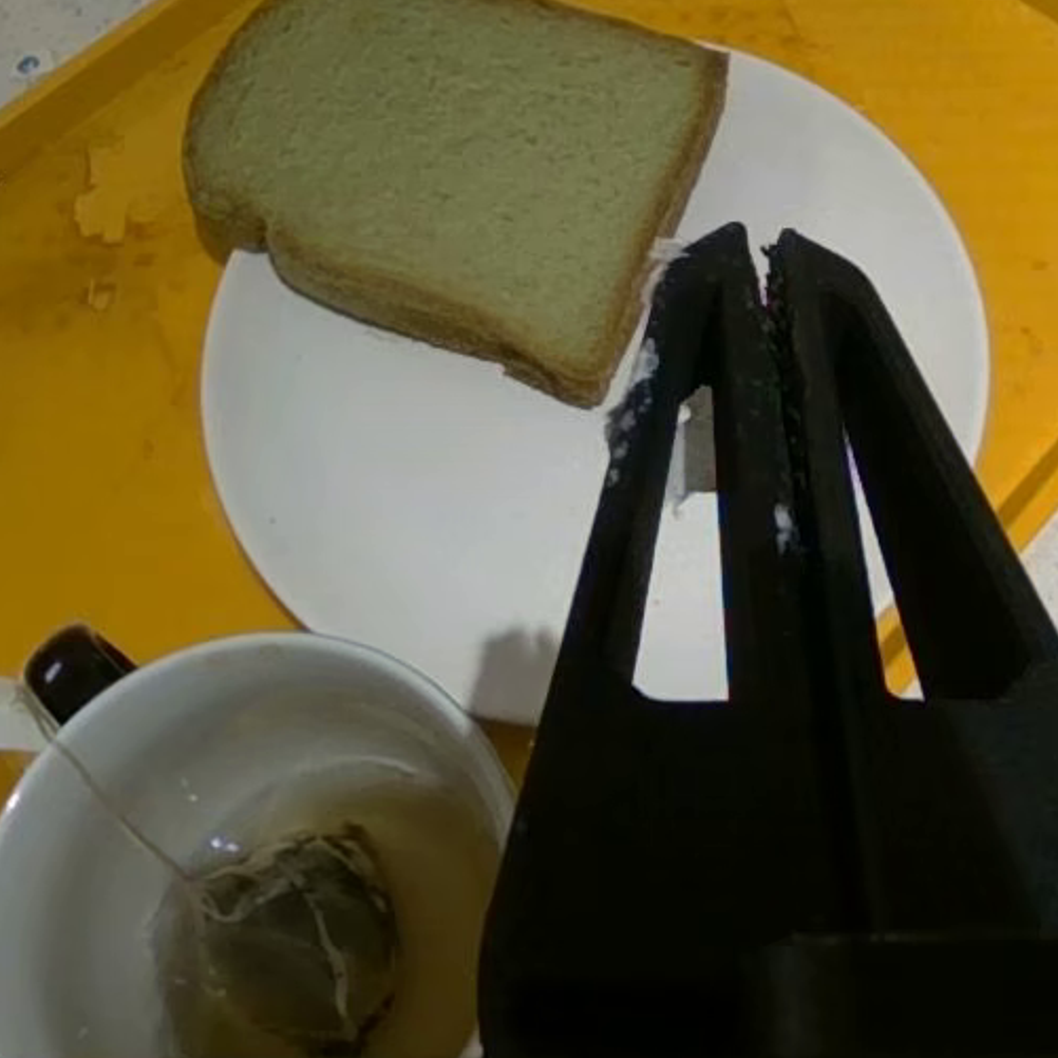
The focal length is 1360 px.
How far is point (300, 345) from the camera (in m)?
0.362
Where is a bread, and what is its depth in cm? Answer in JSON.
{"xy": [448, 138], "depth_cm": 37.6}
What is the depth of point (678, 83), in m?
0.386
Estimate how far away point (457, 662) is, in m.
0.328
